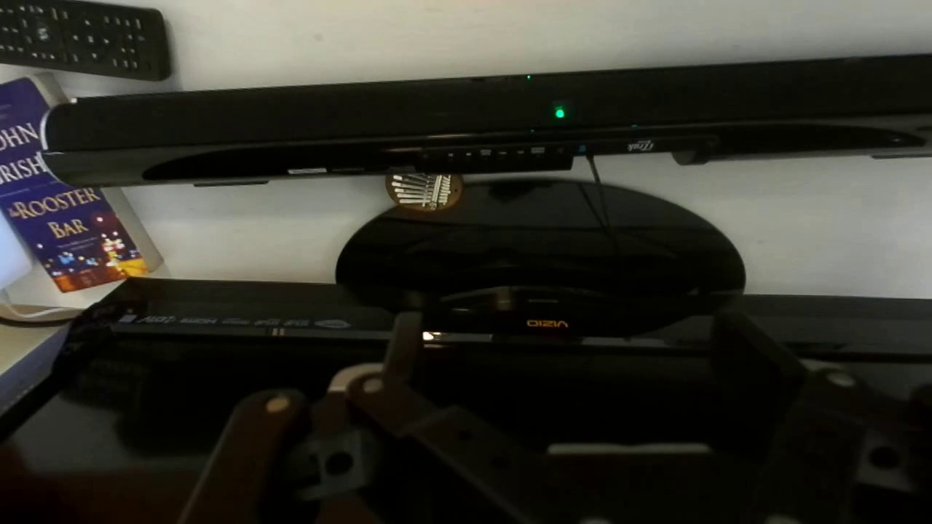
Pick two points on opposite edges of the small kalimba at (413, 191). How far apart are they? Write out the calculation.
True span ≈ 6.6 cm
Edge pixels: (387, 191), (461, 193)
Span in pixels = √((461 − 387)² + (193 − 191)²) = 74 px
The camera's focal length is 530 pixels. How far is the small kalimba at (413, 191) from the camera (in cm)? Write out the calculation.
Depth = focal length × true span ÷ span in pixels = 530 × 6.6 ÷ 74 = 47.3 cm
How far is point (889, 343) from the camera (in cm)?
42.7
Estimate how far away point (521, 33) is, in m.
0.43
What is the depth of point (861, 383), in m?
0.12
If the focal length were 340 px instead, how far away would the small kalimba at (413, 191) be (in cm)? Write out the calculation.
Depth = focal length × true span ÷ span in pixels = 340 × 6.6 ÷ 74 = 30.3 cm
